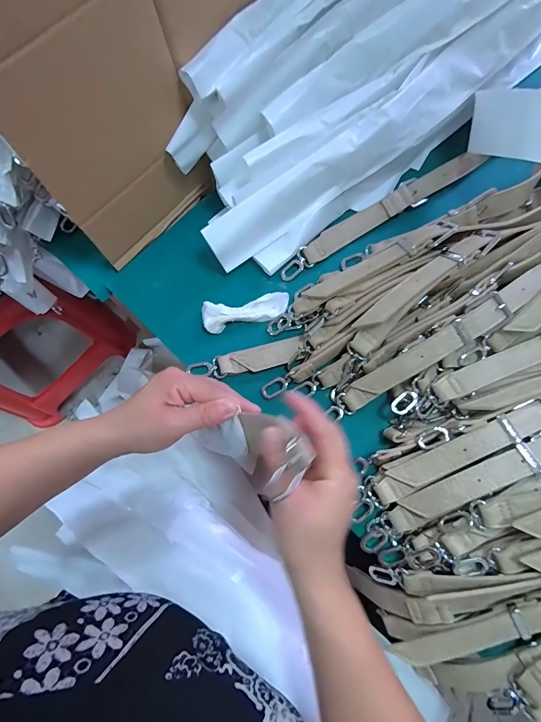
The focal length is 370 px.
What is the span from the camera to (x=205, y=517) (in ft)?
1.317

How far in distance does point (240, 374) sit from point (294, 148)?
0.247m

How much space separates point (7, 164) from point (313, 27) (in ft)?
1.080

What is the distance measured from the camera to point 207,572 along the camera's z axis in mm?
359

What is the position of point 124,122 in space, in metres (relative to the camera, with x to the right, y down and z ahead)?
(-0.138, -0.225, 0.349)

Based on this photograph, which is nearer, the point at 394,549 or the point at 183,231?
the point at 394,549

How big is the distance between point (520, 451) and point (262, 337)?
10.67 inches

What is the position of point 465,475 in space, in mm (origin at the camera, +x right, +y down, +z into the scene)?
(174, 102, 328)

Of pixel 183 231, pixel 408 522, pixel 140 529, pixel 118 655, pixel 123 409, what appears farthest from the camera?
pixel 183 231

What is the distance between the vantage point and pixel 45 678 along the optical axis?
0.194 m

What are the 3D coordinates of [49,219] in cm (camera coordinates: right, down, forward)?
(-26.6, -17.0, 44.4)

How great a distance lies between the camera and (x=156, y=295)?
17.17 inches

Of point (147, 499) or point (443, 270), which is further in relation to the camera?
point (147, 499)

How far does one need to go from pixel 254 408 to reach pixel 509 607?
10.95 inches

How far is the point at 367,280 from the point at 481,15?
32.2 centimetres

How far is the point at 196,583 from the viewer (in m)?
0.351

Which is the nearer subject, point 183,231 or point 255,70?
point 255,70

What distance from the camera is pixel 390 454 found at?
358 mm

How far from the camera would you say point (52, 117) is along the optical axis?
0.989ft

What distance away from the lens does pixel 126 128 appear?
0.354 metres

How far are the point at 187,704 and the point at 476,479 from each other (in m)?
0.273

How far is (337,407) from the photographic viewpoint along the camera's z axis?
38.8cm

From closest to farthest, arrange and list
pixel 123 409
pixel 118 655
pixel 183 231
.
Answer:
pixel 118 655 < pixel 123 409 < pixel 183 231
